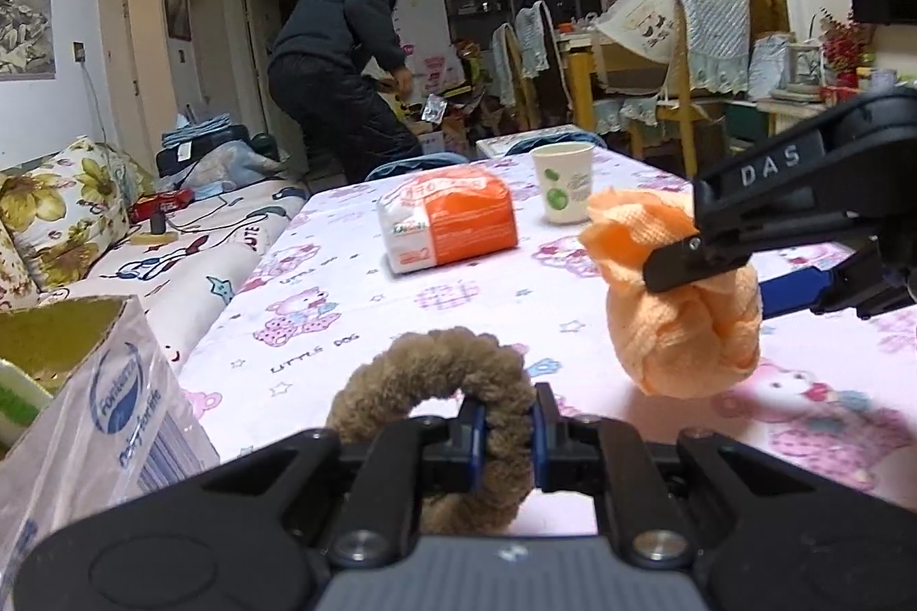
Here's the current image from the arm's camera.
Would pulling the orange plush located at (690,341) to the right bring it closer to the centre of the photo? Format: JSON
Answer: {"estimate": "no"}
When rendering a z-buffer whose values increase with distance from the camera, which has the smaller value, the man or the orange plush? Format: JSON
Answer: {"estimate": "the orange plush"}
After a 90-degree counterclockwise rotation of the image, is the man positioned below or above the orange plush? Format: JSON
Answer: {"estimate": "below"}
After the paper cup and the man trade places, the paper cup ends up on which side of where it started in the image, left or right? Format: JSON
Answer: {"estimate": "left"}
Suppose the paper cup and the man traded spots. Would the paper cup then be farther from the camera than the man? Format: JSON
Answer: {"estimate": "yes"}
